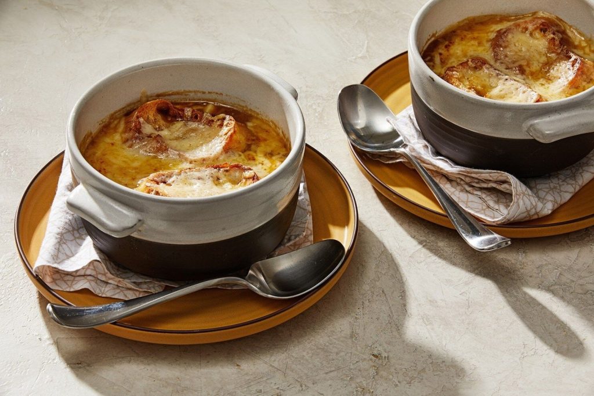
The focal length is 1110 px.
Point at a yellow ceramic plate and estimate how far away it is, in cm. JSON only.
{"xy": [207, 302], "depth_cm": 65.5}
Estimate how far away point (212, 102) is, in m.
0.739
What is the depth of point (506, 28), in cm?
80.6
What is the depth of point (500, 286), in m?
0.704
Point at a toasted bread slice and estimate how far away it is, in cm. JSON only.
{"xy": [198, 180], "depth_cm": 65.9}
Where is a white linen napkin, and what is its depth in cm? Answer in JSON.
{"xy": [114, 279], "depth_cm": 65.6}
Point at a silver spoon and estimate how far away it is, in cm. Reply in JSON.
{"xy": [256, 279], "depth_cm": 65.7}
